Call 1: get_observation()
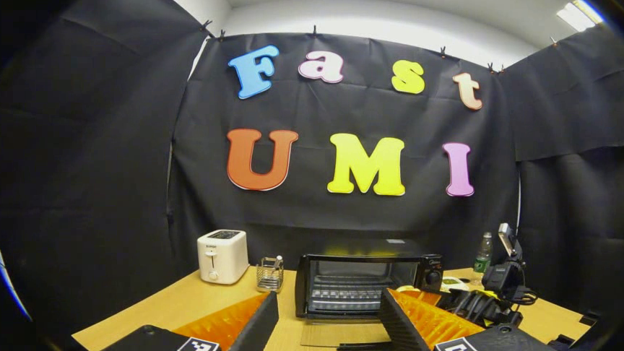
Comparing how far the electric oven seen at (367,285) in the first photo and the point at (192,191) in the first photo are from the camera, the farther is the point at (192,191) in the first photo.
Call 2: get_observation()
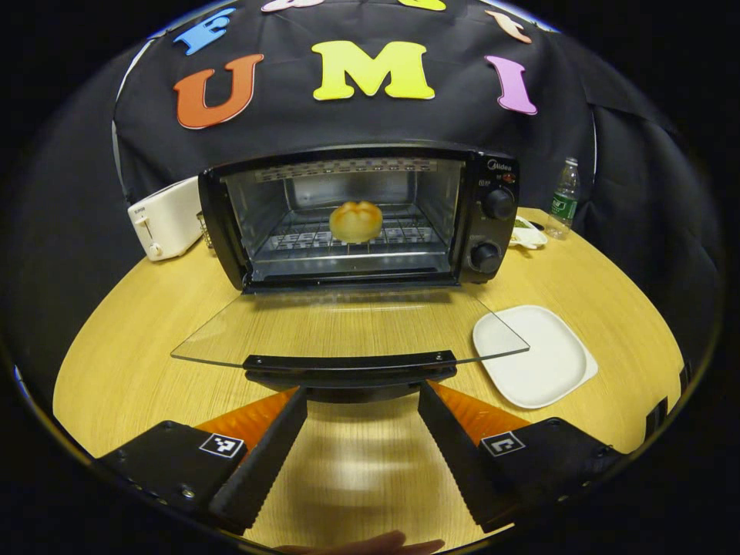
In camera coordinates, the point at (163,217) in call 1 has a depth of 819 millimetres.
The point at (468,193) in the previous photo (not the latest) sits 873 millimetres from the camera.
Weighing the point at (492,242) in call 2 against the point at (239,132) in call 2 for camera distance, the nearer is the point at (492,242) in call 2.
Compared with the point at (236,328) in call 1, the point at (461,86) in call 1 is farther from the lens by 913 millimetres.
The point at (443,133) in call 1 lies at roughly 954 millimetres from the camera.
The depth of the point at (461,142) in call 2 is 545 millimetres.
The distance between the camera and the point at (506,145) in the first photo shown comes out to 866 millimetres.
